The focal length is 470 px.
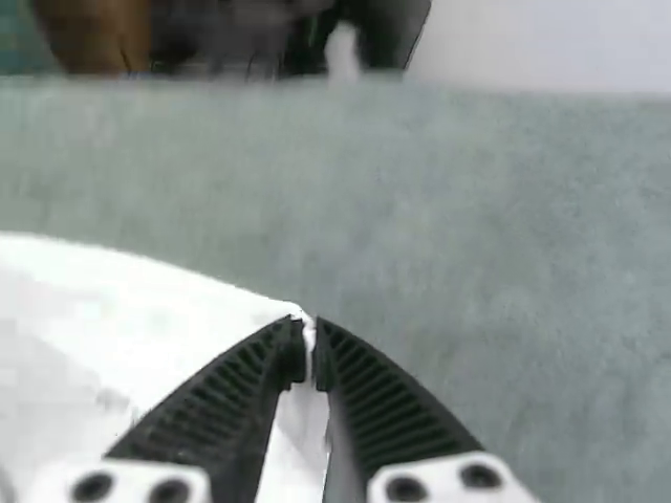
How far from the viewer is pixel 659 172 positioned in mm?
264

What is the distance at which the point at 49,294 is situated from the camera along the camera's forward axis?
0.156 meters

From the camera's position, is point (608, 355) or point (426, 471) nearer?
point (426, 471)

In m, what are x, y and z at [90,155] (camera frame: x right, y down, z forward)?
(-0.112, -0.042, 0.225)

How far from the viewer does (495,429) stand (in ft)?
0.682

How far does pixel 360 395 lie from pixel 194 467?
0.034 m

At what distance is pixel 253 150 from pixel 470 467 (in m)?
0.190

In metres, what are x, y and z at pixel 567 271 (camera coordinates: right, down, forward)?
(0.118, 0.014, 0.237)

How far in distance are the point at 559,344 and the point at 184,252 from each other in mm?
179

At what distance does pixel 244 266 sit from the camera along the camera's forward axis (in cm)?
21.7

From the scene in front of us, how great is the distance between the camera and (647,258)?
0.806 ft

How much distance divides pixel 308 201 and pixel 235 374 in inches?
5.51

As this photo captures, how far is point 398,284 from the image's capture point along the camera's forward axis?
223 millimetres

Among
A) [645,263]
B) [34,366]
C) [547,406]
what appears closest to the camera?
[34,366]

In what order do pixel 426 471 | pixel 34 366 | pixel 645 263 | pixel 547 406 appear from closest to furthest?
pixel 426 471
pixel 34 366
pixel 547 406
pixel 645 263

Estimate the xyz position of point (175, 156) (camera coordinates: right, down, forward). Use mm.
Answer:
(-74, -43, 230)

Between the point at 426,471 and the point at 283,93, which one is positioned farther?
the point at 283,93

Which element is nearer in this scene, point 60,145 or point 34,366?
point 34,366

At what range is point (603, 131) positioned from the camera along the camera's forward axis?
26.8cm

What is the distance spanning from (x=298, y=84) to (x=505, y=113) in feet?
0.378

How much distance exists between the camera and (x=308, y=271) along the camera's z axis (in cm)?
22.0

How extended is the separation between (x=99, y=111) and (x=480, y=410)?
0.742 ft

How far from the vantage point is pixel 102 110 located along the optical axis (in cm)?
23.3
